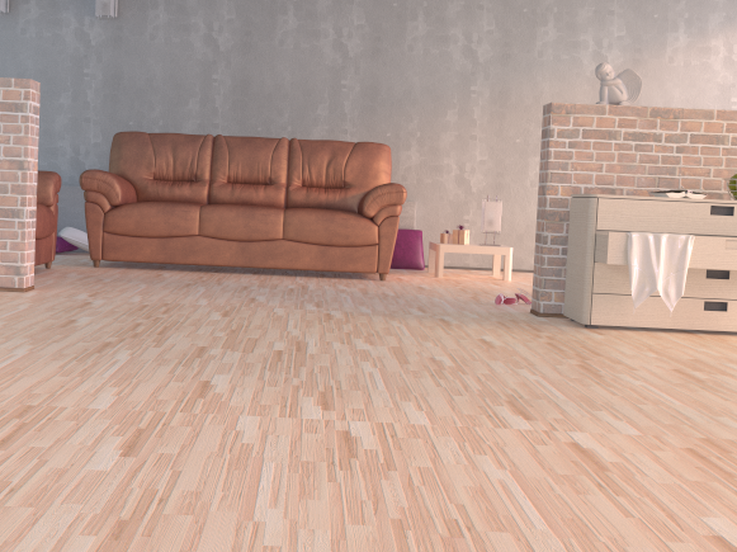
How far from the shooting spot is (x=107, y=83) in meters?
9.03

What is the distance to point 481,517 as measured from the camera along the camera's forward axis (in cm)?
199

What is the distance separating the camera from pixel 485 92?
9.20 m

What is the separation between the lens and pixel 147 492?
201 centimetres

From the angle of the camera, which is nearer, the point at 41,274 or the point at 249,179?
the point at 41,274

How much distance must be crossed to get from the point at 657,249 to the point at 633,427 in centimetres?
219

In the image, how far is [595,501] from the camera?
2146mm

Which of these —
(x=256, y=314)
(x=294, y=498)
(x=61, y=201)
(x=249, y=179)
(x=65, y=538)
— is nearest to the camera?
(x=65, y=538)

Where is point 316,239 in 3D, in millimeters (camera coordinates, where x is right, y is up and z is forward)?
(-347, 244, 7453)

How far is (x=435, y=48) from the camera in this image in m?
9.15

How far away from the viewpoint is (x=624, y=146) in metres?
5.61

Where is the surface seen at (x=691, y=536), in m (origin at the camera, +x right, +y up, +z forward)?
(0.55, -0.44, 1.96)

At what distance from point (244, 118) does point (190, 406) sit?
651cm

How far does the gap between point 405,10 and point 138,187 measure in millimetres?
2701

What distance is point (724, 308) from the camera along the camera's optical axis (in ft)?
17.2

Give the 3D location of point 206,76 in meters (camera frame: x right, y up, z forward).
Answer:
(-1.32, 1.62, 9.07)

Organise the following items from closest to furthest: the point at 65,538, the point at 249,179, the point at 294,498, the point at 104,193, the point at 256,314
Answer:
the point at 65,538, the point at 294,498, the point at 256,314, the point at 104,193, the point at 249,179

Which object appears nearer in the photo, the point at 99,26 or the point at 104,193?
the point at 104,193

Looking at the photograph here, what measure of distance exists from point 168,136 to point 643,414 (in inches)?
225

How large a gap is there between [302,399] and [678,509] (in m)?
1.17

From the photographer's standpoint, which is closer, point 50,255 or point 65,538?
point 65,538

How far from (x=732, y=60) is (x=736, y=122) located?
3.96 m

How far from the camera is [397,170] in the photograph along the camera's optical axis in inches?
362
